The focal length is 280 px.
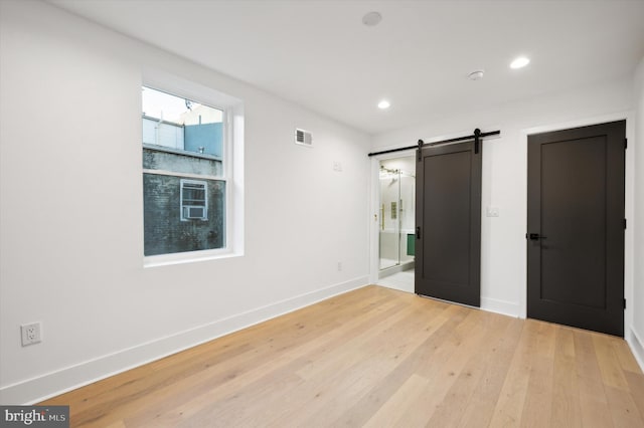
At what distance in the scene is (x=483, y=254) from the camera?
3.55 metres

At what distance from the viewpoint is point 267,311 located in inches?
124

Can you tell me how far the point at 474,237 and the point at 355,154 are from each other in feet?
6.92

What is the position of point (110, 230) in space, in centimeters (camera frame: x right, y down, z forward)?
(-160, 13, 209)

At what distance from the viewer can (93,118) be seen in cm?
202

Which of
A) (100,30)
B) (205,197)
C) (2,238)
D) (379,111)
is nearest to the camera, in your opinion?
(2,238)

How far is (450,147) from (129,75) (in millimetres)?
3656

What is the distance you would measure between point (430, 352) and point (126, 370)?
2488 millimetres

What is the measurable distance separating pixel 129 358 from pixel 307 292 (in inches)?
78.3

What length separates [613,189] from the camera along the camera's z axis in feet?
9.05

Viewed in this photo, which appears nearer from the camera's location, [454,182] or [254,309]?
[254,309]

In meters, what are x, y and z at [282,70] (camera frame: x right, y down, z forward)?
(-0.39, -1.39, 2.68)

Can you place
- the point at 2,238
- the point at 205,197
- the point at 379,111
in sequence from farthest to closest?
the point at 379,111, the point at 205,197, the point at 2,238

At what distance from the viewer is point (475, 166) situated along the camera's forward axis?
11.8ft

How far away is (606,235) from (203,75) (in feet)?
14.1

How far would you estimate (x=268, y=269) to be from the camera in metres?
3.19

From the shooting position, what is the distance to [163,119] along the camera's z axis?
2549 millimetres

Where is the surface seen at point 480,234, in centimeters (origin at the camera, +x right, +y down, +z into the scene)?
(203, 26, 355)

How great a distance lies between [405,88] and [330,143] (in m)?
1.29

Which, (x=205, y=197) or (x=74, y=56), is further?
(x=205, y=197)

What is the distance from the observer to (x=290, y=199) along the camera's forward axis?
3441mm

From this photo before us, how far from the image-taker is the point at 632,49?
7.49 ft
